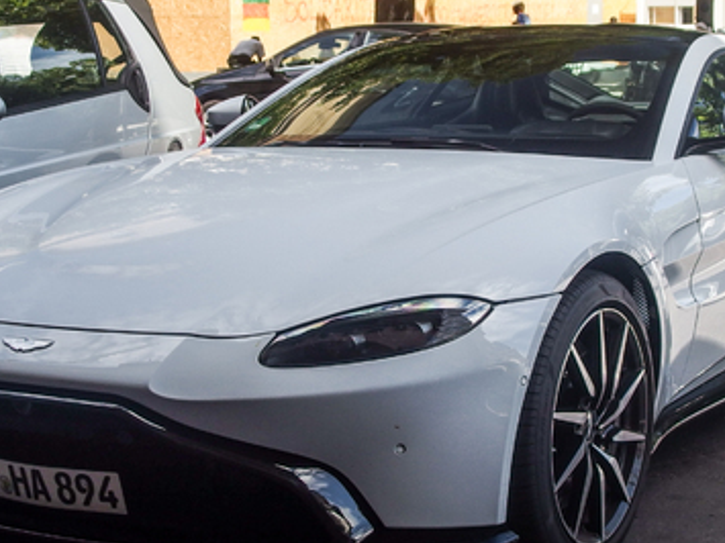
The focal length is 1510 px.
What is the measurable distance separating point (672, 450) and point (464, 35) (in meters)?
1.65

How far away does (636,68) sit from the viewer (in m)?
4.79

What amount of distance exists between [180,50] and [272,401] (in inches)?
1297

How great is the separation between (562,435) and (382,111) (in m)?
1.57

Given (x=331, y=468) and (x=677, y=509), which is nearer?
(x=331, y=468)

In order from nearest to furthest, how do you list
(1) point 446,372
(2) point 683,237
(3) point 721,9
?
(1) point 446,372
(2) point 683,237
(3) point 721,9

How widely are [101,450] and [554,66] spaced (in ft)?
7.28

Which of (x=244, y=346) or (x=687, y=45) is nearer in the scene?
(x=244, y=346)

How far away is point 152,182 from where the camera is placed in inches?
172

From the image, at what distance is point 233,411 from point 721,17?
4090 cm

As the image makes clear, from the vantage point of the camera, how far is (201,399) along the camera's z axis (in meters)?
3.23

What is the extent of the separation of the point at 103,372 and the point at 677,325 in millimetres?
1699

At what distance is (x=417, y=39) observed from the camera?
17.8 ft

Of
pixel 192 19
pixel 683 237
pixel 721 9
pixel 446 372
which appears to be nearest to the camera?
pixel 446 372

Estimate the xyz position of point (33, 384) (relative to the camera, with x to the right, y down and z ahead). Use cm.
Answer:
(-73, 25, 336)

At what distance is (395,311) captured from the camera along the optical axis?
3.31 metres

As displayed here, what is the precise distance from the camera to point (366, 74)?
5180mm

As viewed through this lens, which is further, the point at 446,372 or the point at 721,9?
the point at 721,9

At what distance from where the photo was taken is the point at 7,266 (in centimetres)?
375

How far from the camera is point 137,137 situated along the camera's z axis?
22.2 feet

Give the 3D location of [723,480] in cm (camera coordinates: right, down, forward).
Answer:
(110, 64, 457)

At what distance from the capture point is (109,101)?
21.8 feet

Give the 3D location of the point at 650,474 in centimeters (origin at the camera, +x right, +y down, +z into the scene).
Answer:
(89, 63, 466)
